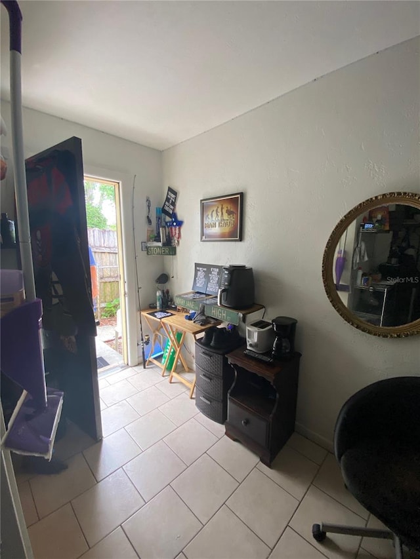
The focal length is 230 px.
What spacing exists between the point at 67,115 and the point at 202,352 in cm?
226

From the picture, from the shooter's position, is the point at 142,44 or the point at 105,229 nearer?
the point at 142,44

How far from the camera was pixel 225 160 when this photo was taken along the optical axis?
2057mm

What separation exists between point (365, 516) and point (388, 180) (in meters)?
1.84

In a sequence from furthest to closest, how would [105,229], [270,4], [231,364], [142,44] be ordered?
[105,229]
[231,364]
[142,44]
[270,4]

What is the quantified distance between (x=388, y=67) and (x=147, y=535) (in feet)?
8.97

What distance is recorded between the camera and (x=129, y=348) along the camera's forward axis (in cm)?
269

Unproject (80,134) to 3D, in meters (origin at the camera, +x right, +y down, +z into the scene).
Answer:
(-1.16, -1.30, 2.08)

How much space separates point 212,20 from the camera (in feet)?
3.52

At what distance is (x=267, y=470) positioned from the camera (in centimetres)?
152

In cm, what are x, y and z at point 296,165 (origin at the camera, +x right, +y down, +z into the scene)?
(60, -80, 163)

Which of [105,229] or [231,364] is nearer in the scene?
[231,364]

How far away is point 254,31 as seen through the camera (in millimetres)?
1130

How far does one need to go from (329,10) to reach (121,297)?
259cm

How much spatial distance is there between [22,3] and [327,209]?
1.81m

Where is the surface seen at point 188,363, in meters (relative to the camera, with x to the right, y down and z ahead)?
(-0.25, 0.99, 2.75)

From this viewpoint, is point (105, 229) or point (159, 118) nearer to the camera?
point (159, 118)

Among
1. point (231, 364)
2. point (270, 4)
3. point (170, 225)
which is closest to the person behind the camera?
point (270, 4)

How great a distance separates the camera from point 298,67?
4.51 ft

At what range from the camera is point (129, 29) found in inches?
44.1

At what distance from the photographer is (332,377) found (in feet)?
5.30

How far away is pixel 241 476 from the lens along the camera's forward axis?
58.2 inches

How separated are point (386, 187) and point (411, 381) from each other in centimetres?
104
